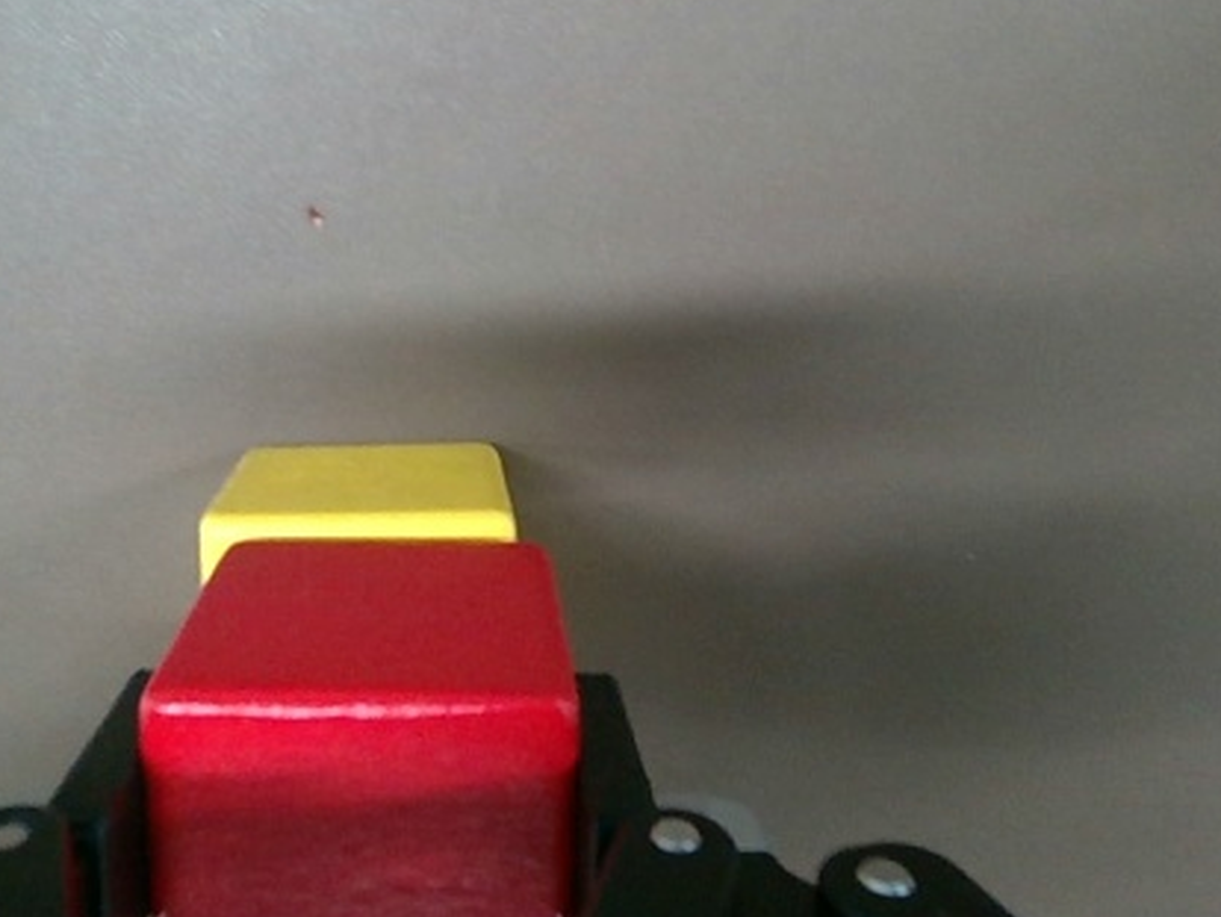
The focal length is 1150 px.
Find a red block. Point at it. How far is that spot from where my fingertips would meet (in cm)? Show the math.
Where the fingertips would meet: at (371, 733), depth ≈ 16.4 cm
Red block: at (364, 765), depth ≈ 12.9 cm
Forward = object depth - fingertip depth = 12.9 - 16.4 = -3.5 cm
Right of the fingertips ≈ 0.1 cm
Down from the fingertips ≈ -1.0 cm
Straight-line distance = √(forward² + right² + down²) = √((-3.5)² + 0.1² + (-1.0)²) = 3.6 cm
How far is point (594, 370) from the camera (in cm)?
22.4
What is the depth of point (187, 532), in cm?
22.6
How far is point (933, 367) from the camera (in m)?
0.225
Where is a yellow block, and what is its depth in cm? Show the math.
Pixel: (358, 490)
Edge pixels: (200, 517), (505, 479)
Span in the image = √((505 - 200)² + (517 - 479)²) = 307 px
Physical span ≈ 5.3 cm
Distance = focal length × physical span / span in the image = 1150 × 5.3 / 307 = 19.9 cm
